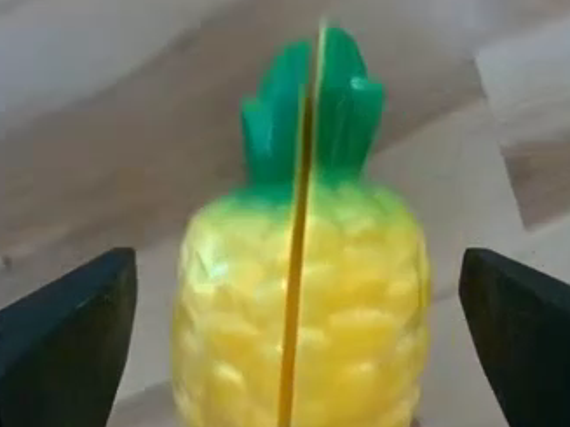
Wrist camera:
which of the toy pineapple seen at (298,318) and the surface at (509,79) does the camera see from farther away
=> the surface at (509,79)
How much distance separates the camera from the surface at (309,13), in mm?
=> 112 millimeters
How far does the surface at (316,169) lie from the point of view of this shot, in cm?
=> 9.8 centimeters
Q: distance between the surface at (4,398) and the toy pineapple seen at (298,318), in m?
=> 0.046 meters
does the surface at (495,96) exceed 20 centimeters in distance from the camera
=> no
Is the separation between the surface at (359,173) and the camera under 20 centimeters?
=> yes
